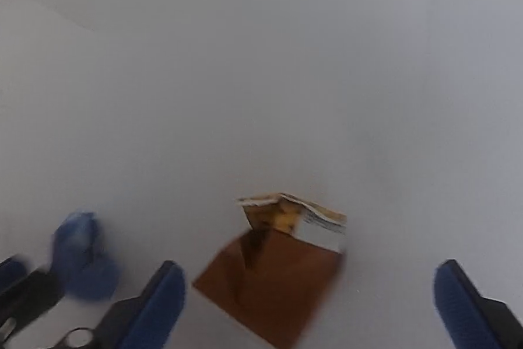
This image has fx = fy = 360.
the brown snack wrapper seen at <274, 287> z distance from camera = 13 centimeters.
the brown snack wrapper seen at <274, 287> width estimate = 4 centimeters.
